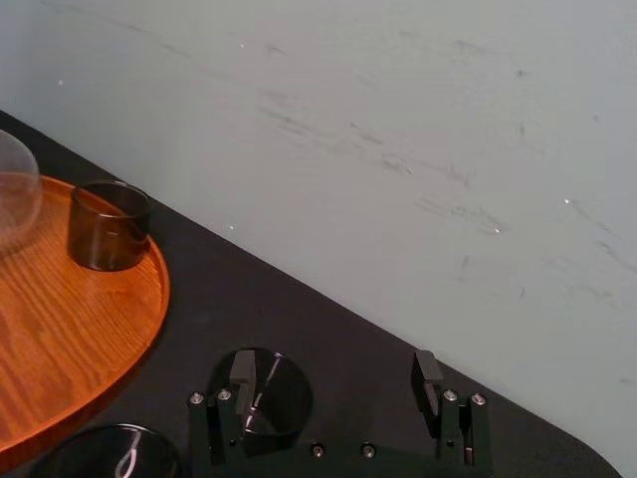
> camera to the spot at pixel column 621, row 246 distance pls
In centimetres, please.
approximately 34.1 cm
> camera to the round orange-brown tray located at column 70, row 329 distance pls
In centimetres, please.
approximately 28.7 cm
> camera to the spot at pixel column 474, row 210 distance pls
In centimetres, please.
approximately 37.6 cm
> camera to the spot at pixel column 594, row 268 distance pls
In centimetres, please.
approximately 35.4 cm
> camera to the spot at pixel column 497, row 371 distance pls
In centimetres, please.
approximately 41.9 cm
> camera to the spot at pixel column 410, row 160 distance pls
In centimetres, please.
approximately 38.3 cm
